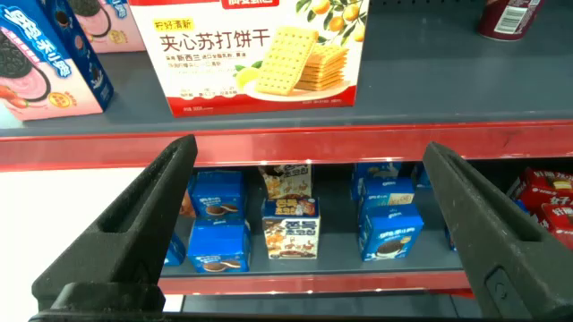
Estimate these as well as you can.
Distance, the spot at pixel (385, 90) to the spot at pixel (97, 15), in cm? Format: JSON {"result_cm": 39}
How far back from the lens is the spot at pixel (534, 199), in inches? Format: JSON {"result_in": 24}
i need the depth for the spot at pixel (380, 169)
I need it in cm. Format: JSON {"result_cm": 65}
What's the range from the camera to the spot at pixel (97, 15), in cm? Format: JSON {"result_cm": 40}
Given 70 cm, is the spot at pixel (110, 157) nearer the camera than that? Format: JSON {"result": true}
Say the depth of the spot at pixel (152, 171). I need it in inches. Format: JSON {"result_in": 4}
